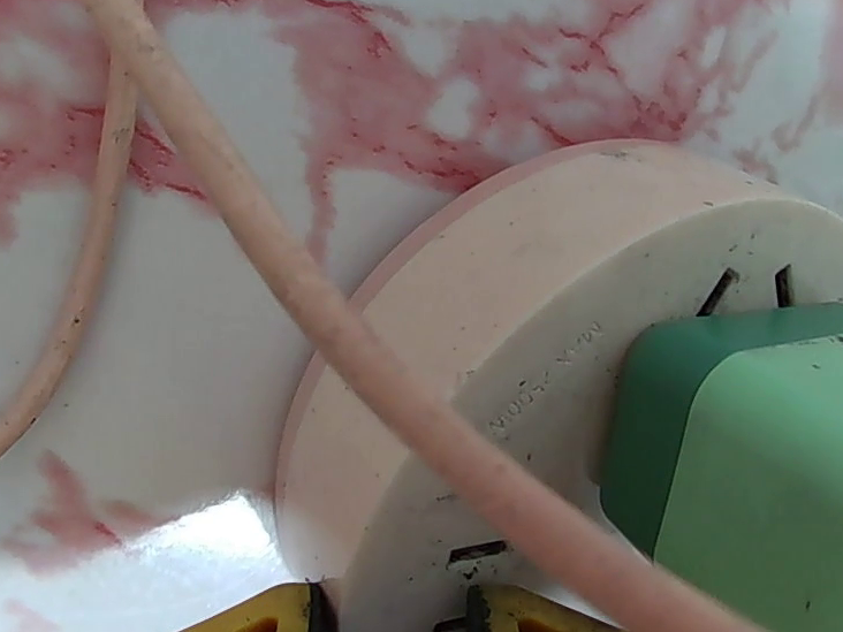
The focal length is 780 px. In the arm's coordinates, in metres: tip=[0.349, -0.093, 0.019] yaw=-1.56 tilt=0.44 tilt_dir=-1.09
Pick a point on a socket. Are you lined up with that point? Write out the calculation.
Socket: pixel (515, 301)
Going straight down, the gripper lands at: (354, 591)
Gap right in the image ≈ 0.015 m
Gap up in the image ≈ 0.041 m
Image right, in the arm's axes = (cos(yaw), sin(yaw)) = (cos(-1.56), sin(-1.56)) = (0.011, -1.000)
Image up, in the arm's axes = (-sin(yaw), cos(yaw)) = (1.000, 0.011)
Move = gap right × image right + gap up × image up = 0.015 × (0.011, -1.000) + 0.041 × (1.000, 0.011) = (0.041, -0.015) m
New position = tip + move = (0.349, -0.093) + (0.041, -0.015) = (0.390, -0.108) m
Distance to move = √(0.041² + (-0.015)²) = 0.044 m
Lined up (within 0.02 m)? 0.044 ≥ 0.02, so no
